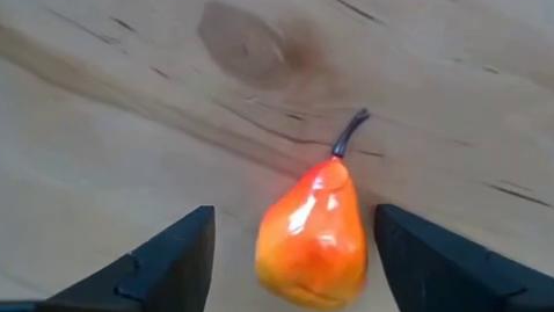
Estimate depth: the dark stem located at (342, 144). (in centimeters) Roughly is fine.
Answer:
The camera is 11 centimeters from the dark stem located at (342, 144).
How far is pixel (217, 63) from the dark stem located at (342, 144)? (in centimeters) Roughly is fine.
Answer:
Just about 4 centimeters.
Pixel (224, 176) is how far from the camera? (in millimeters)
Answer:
It's about 116 millimeters away.
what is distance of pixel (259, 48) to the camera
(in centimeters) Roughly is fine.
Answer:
Its depth is about 10 centimeters.
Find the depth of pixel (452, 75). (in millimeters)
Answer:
Depth: 98 millimeters.
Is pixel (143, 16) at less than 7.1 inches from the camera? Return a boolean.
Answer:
True
